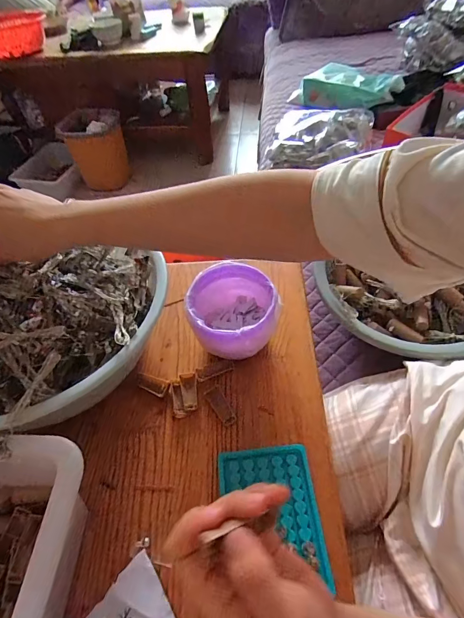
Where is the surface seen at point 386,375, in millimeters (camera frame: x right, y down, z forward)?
(204, 88, 463)

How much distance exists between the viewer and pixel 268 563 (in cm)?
17.4

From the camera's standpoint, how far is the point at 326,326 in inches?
24.10

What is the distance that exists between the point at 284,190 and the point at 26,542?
37.7cm

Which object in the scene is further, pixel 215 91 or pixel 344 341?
pixel 215 91

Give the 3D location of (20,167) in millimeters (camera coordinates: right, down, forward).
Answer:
(-971, -649, 1608)

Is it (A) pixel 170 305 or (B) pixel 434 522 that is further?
(A) pixel 170 305

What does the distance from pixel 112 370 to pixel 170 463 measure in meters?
0.135

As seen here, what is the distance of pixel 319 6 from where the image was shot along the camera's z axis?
1.544 metres

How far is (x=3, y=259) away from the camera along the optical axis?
0.353 m

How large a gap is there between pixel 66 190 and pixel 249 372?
61.18 inches

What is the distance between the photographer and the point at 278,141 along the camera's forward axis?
3.012 feet

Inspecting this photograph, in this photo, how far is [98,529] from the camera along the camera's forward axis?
0.358m

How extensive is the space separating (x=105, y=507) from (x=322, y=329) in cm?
41.8

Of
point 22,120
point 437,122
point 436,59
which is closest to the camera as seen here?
point 437,122

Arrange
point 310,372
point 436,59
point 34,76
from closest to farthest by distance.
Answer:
1. point 310,372
2. point 436,59
3. point 34,76

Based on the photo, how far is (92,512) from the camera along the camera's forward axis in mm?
366

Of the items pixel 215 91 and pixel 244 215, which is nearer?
pixel 244 215

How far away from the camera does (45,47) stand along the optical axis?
1472 millimetres

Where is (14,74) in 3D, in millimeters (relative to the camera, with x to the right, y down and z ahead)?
(-921, -991, 1478)

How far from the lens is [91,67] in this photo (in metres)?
1.509

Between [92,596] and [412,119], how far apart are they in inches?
41.74

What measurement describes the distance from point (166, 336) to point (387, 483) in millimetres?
328
